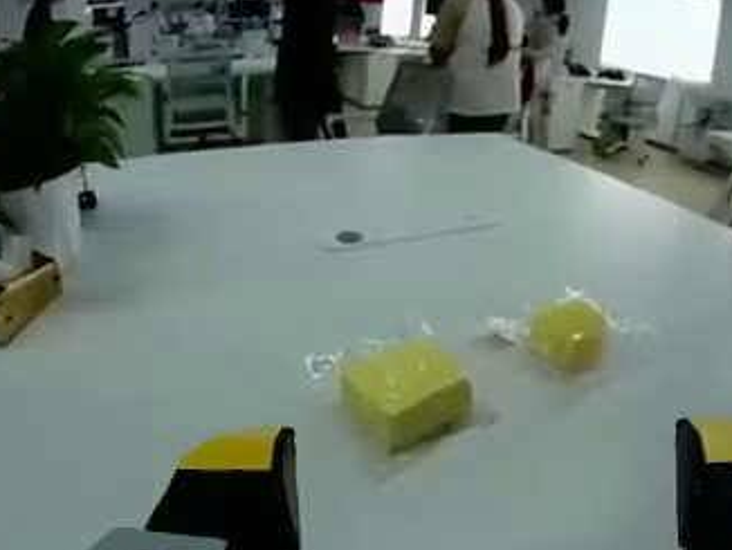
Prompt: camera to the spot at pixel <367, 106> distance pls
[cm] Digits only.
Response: 552.0

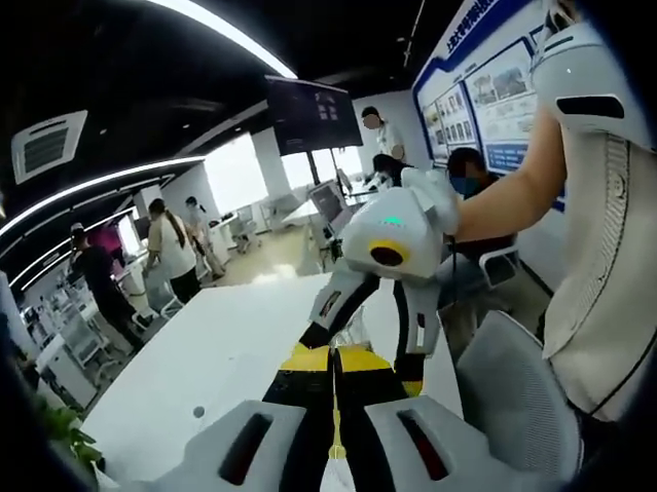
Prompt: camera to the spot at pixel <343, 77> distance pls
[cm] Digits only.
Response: 302.3

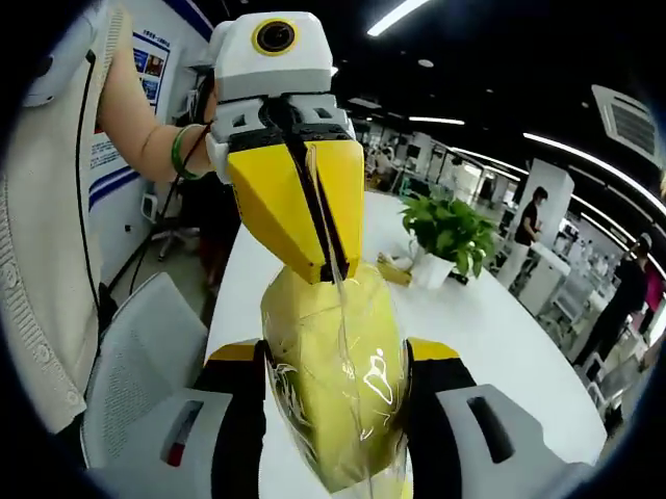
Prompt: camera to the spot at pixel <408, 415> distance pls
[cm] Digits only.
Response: 6.4

